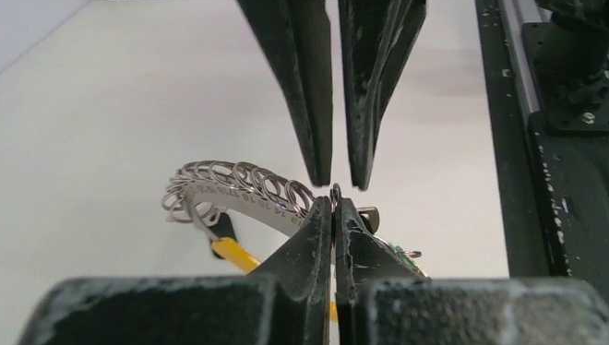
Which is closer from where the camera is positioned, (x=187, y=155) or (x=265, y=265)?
(x=265, y=265)

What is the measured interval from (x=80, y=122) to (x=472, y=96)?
1.529 feet

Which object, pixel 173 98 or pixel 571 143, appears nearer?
pixel 571 143

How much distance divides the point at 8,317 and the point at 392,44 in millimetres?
372

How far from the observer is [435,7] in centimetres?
55.7

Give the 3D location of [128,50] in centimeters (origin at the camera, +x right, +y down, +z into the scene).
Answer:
(-26.4, -18.5, 61.9)

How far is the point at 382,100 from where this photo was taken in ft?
0.480

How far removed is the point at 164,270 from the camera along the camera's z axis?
342 mm

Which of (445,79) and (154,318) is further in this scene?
(445,79)

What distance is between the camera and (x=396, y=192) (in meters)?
0.351

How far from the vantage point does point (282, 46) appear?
0.117 metres

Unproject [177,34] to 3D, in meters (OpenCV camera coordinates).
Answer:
(-0.195, -0.214, 0.629)

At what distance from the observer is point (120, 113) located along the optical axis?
0.510m

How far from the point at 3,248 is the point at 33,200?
5.5 centimetres

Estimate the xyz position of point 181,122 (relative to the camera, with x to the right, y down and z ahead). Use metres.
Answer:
(-0.142, -0.059, 0.475)

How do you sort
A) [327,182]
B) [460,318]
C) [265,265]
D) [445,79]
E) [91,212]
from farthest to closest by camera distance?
[445,79] > [91,212] > [327,182] > [265,265] > [460,318]

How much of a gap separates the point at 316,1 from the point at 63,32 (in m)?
0.718

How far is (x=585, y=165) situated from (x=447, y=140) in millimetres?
121

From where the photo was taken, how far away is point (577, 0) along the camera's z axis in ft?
1.043

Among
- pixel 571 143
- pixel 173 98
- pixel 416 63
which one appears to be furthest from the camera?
pixel 173 98

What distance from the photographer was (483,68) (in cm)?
44.5

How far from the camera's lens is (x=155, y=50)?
0.605 m

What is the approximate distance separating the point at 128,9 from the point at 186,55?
0.240 metres
